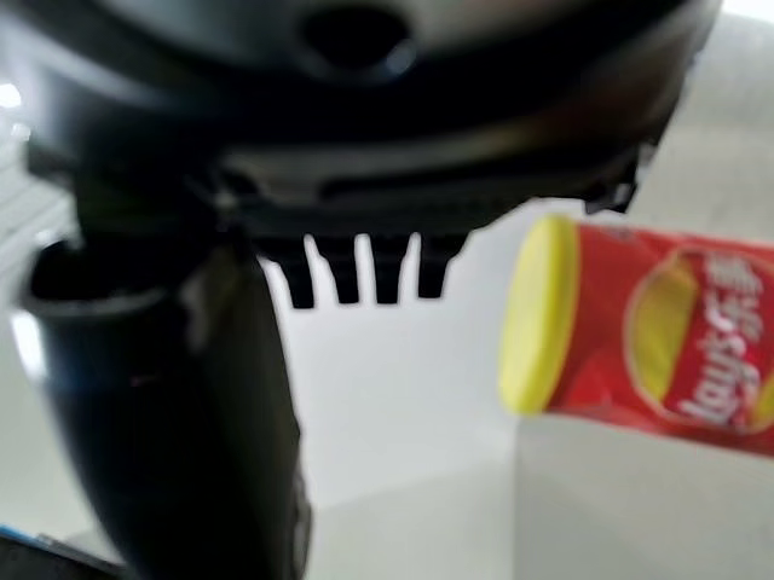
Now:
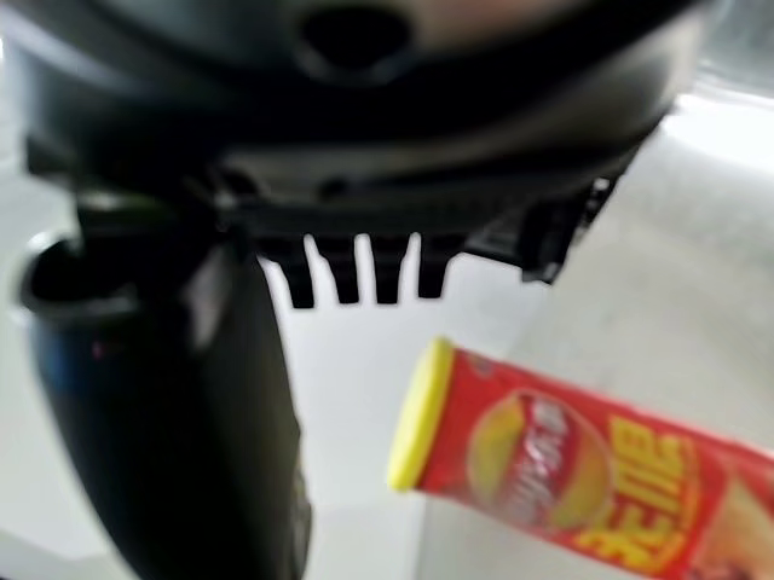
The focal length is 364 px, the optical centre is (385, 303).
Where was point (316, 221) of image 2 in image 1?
on the gripper
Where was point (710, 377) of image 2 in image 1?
out of view
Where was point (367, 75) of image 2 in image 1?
on the gripper
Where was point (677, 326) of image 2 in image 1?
out of view
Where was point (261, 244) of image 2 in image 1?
on the gripper
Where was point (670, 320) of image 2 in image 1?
out of view
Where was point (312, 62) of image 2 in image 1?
on the gripper
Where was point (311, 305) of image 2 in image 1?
on the gripper
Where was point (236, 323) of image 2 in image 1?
on the gripper
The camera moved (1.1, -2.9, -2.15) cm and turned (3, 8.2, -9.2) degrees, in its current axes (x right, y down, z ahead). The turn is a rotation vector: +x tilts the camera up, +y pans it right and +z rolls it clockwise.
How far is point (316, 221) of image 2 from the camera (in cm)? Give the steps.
In image 1: it moves with the camera, so can't triangulate
Depth by eye ≈ 7.1 cm
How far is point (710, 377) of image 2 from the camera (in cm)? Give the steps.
In image 1: out of view, so can't triangulate
Depth by eye ≈ 26.2 cm
